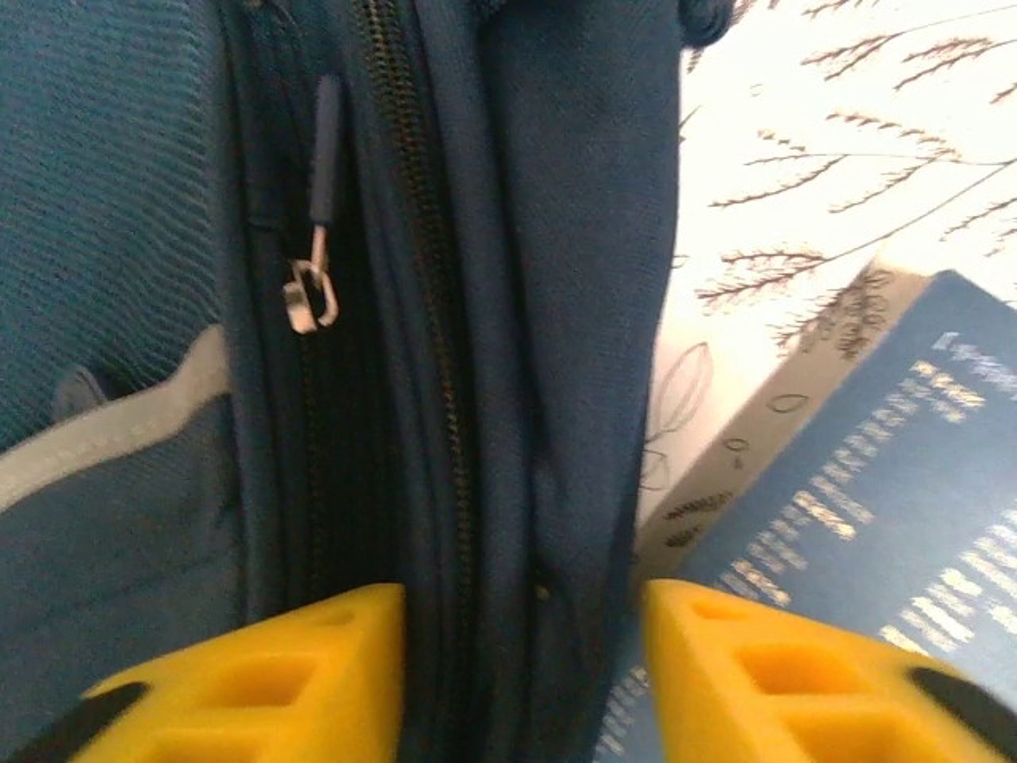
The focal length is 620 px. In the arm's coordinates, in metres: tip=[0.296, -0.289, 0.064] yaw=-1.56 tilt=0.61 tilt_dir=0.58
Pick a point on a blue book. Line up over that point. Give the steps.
Blue book: pixel (877, 528)
Where the gripper would land: (530, 604)
Offset right in the picture ≈ 0.053 m
Offset up in the picture ≈ 0.008 m
Picture right, in the arm's axes = (cos(yaw), sin(yaw)) = (cos(-1.56), sin(-1.56)) = (0.011, -1.000)
Picture up, in the arm's axes = (-sin(yaw), cos(yaw)) = (1.000, 0.011)
Move = offset right · picture right + offset up · picture up = 0.053 · (0.011, -1.000) + 0.008 · (1.000, 0.011) = (0.009, -0.053) m
Target = tip + move = (0.296, -0.289) + (0.009, -0.053) = (0.305, -0.342) m
Length of the move = √(0.009² + (-0.053)²) = 0.054 m
Lined up before moving (within 0.02 m)? 0.054 ≥ 0.02, so no
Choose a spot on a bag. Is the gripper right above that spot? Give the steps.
Bag: pixel (288, 393)
Where the gripper would land: (530, 604)
Offset right in the picture ≈ -0.034 m
Offset up in the picture ≈ 0.033 m
Picture right, in the arm's axes = (cos(yaw), sin(yaw)) = (cos(-1.56), sin(-1.56)) = (0.011, -1.000)
Picture up, in the arm's axes = (-sin(yaw), cos(yaw)) = (1.000, 0.011)
Move = offset right · picture right + offset up · picture up = -0.034 · (0.011, -1.000) + 0.033 · (1.000, 0.011) = (0.033, 0.034) m
Target = tip + move = (0.296, -0.289) + (0.033, 0.034) = (0.329, -0.255) m
Length of the move = √(0.033² + 0.034²) = 0.047 m
Lined up (within 0.02 m)? 0.047 ≥ 0.02, so no
